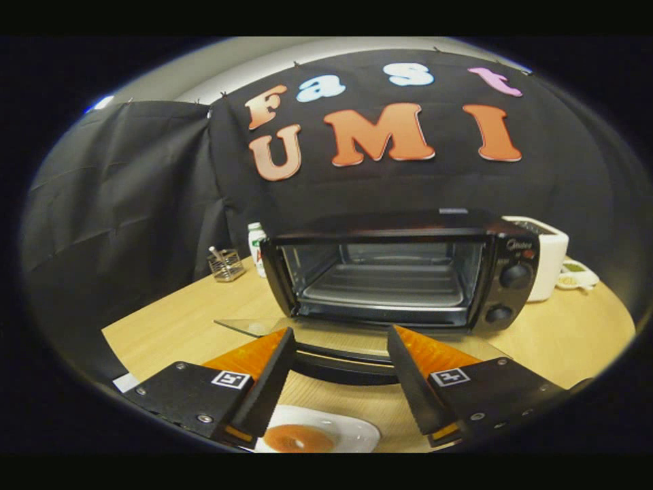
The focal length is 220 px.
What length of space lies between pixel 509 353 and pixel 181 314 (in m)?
0.688

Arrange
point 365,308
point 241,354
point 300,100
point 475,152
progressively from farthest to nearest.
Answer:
point 300,100 > point 475,152 > point 365,308 > point 241,354

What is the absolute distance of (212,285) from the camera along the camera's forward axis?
0.673m

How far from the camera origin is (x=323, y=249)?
0.440m

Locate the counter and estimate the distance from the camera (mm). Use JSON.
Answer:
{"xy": [186, 327], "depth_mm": 398}

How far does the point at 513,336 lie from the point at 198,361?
1.684ft

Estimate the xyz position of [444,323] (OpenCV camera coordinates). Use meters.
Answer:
(0.164, 0.125, 0.261)

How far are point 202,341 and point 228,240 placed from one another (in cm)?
105.1

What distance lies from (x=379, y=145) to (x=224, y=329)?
873 millimetres

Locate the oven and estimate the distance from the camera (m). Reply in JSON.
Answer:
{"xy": [400, 272], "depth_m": 0.400}

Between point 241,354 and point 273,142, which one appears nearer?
point 241,354

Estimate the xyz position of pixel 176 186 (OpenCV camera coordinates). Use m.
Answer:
(-0.821, -0.374, 0.970)

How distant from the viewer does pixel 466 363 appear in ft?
0.254

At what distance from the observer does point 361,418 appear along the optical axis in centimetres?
16.5

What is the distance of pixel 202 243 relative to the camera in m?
1.173

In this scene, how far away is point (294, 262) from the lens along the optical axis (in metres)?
0.351

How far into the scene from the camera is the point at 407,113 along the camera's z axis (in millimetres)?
683

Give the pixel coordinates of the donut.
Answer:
(298, 438)

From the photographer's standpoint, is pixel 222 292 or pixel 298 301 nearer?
pixel 298 301

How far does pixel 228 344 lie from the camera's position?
0.335m
